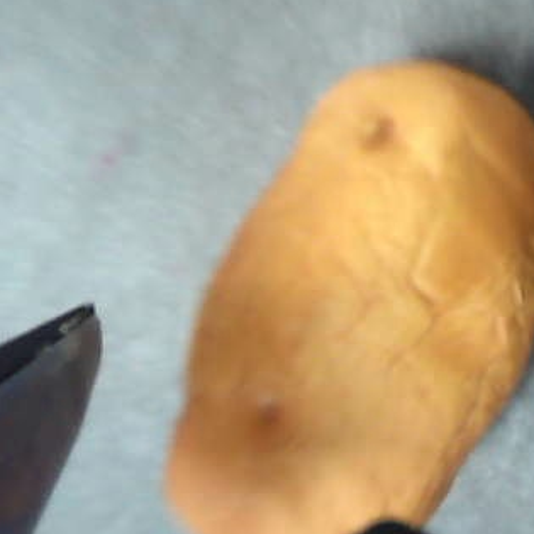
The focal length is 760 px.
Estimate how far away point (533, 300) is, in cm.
12.4
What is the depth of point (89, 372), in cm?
12.4
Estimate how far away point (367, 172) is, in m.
0.123
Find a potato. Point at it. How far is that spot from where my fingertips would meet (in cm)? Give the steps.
Where the fingertips would meet: at (379, 326), depth ≈ 13.4 cm
Potato: at (372, 312), depth ≈ 11.6 cm
Forward = object depth - fingertip depth = 11.6 - 13.4 = -1.8 cm
Right of the fingertips ≈ -0.1 cm
Down from the fingertips ≈ -0.6 cm
Straight-line distance = √(forward² + right² + down²) = √((-1.8)² + (-0.1)² + (-0.6)²) = 1.9 cm
